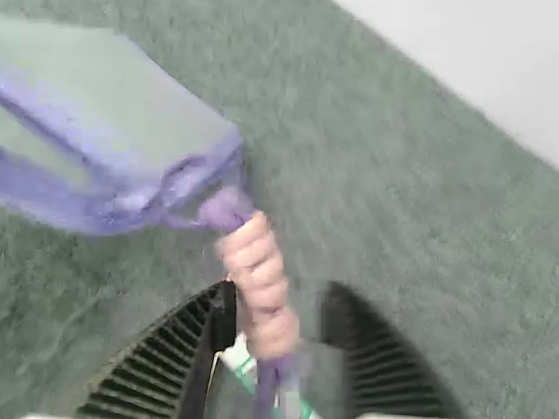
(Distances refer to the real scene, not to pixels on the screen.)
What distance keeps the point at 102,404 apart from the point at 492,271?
1.109ft

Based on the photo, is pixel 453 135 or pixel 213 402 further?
pixel 453 135

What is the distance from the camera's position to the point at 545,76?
1.252ft

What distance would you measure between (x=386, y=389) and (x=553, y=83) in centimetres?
39.3

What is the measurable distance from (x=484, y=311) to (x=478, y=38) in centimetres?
23.9

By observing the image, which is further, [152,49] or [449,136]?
[449,136]

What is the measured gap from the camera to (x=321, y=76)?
389 millimetres

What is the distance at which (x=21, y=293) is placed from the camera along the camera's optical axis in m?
0.243

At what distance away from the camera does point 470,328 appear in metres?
0.319

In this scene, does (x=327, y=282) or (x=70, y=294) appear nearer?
(x=70, y=294)

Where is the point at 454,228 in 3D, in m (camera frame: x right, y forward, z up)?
(0.143, 0.357, -0.016)

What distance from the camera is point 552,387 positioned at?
0.317 m

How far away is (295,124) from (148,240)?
152 millimetres

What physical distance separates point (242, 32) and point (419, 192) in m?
0.205

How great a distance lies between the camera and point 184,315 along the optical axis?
106 millimetres

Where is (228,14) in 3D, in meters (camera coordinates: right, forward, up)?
(-0.045, 0.388, 0.172)

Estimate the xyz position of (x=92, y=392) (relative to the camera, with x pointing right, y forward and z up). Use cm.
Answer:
(-3.4, 7.9, -3.3)

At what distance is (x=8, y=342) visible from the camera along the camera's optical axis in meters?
0.232

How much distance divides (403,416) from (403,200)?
0.945 feet

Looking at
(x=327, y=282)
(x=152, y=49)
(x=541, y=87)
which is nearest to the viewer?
(x=327, y=282)

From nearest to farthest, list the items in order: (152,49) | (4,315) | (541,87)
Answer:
(4,315)
(152,49)
(541,87)

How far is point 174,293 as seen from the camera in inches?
10.56

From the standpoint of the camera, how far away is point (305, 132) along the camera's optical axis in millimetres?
356
